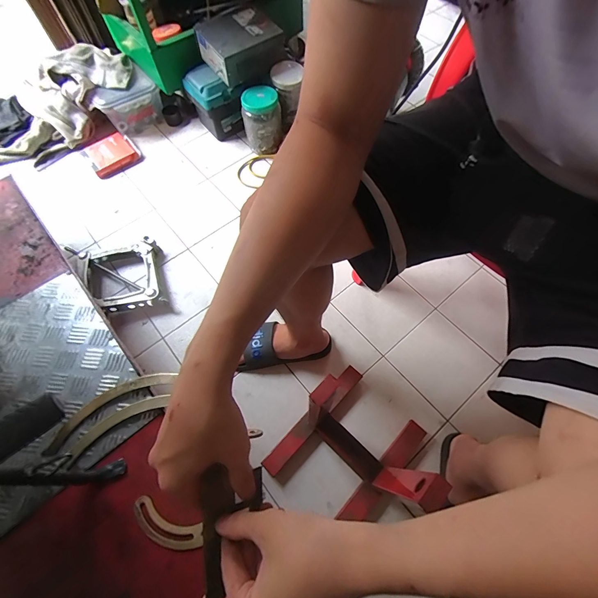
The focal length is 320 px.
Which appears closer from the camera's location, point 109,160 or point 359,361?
point 359,361

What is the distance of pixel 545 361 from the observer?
0.348 m

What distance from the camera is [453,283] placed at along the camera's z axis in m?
0.879

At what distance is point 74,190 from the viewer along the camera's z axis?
3.402 feet

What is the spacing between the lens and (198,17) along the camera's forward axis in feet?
3.697

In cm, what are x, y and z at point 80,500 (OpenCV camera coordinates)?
(-34.4, 31.8, 51.0)

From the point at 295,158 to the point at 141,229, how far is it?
82.8 cm

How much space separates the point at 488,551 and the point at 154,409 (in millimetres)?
539

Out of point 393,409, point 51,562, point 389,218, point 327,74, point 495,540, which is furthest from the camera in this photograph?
point 393,409

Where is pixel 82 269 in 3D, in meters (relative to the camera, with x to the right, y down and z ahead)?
(-0.572, -0.077, 0.856)

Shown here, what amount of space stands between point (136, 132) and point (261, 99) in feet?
1.630

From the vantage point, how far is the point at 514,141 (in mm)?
255

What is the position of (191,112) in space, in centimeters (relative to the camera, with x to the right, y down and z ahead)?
(-38.3, -66.3, 115.2)

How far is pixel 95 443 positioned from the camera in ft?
1.804

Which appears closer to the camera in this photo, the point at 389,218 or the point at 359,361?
the point at 389,218

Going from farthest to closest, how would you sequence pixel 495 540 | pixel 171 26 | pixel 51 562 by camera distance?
pixel 171 26
pixel 51 562
pixel 495 540

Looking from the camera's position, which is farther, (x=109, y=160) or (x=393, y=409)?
(x=109, y=160)

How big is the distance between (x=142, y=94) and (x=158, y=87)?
0.198ft

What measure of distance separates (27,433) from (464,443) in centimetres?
71.0

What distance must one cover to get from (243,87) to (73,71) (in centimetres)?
51.9

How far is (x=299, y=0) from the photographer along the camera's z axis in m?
1.073

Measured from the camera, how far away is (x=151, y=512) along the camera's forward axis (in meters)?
0.507

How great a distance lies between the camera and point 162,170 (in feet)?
3.566
